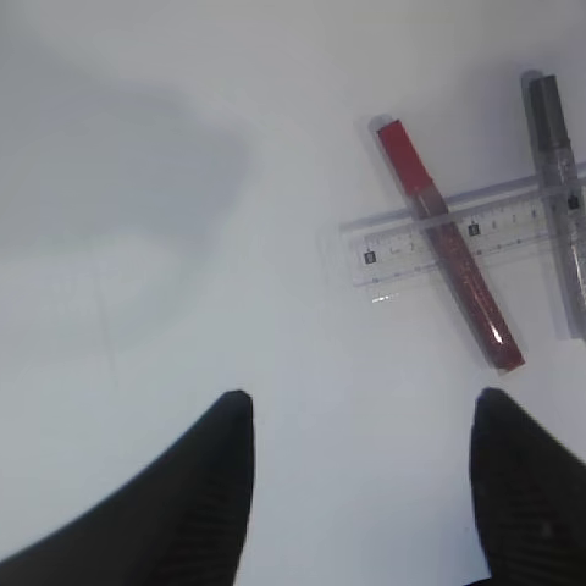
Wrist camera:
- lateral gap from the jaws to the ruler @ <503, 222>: Right by 0.067 m
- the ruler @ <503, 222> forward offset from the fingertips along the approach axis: 0.172 m
